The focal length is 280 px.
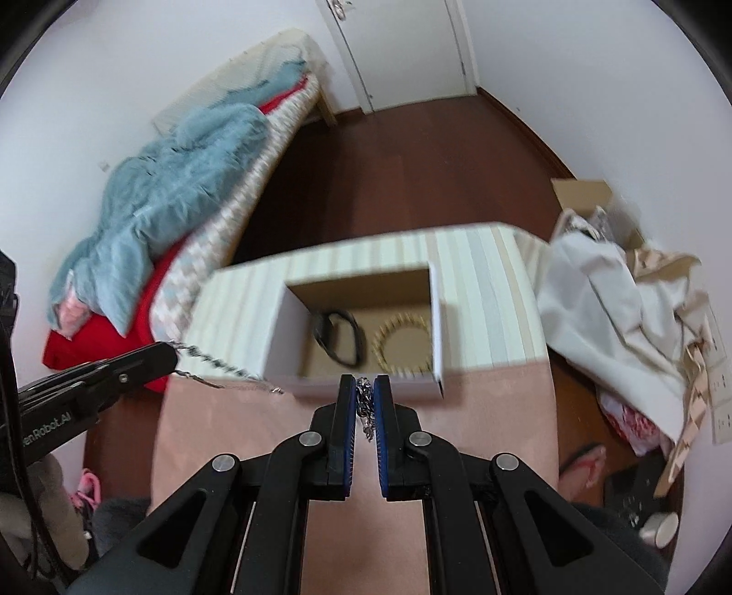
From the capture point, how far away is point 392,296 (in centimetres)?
33.4

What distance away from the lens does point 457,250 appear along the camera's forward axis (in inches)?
14.46

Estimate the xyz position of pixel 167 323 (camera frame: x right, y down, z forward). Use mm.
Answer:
(-413, 26, 488)

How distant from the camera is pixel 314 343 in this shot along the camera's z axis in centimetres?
36.0

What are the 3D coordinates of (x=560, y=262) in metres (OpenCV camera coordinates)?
(0.497, -0.122, 0.583)

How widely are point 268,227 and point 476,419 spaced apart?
1.351 metres

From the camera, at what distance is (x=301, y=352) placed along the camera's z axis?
0.354m

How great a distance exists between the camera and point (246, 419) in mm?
334

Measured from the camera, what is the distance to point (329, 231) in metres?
1.171

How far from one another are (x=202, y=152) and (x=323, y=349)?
1.030 m

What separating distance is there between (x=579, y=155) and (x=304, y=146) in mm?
1795

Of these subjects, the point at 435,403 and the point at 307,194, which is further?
the point at 307,194

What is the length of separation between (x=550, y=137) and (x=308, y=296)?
135.2 cm

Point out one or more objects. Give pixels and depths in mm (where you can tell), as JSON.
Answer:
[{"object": "gold beaded bracelet", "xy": [403, 345]}, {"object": "silver chain", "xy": [364, 403]}, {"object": "black band", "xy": [341, 336]}, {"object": "open white cardboard box", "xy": [436, 315], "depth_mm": 249}]

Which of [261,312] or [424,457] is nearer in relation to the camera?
[424,457]

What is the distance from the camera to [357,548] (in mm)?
216

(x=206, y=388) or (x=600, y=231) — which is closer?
(x=206, y=388)

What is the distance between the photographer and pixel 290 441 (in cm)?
7.7
